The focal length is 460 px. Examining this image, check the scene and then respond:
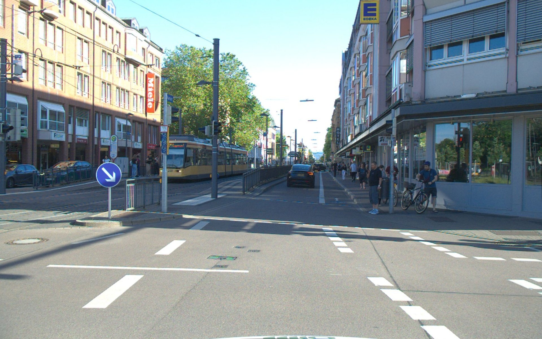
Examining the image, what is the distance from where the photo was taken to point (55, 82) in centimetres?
4054

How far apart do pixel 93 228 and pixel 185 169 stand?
22.5m

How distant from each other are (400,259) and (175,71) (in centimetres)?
7089

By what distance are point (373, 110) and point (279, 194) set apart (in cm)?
1095

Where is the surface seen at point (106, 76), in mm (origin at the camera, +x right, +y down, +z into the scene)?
(-18557, -9499, 50111)

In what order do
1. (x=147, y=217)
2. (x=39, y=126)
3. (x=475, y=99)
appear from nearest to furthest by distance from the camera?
(x=147, y=217) < (x=475, y=99) < (x=39, y=126)

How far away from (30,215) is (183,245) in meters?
6.48

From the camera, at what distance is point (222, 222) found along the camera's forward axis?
11.8 metres

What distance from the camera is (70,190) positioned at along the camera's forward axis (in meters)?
22.7

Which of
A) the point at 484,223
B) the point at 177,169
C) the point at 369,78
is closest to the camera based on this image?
the point at 484,223

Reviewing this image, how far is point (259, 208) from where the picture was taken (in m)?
15.7

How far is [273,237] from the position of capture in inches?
385

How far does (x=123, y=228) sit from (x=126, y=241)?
198 cm

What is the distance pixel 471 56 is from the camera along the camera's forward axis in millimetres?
15712

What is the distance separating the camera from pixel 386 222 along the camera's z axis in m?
13.3

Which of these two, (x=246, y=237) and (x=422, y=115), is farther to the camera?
(x=422, y=115)

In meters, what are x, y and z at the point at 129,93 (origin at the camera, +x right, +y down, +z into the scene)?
(-18.05, -8.61, 56.41)

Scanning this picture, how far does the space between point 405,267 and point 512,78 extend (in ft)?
33.0

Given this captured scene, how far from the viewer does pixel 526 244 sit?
33.1 feet

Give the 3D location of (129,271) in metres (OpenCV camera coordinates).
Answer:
(-2.12, 1.45, 6.64)

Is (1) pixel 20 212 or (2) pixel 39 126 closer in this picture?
(1) pixel 20 212

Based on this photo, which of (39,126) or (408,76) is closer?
(408,76)

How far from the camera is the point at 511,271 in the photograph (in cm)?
717
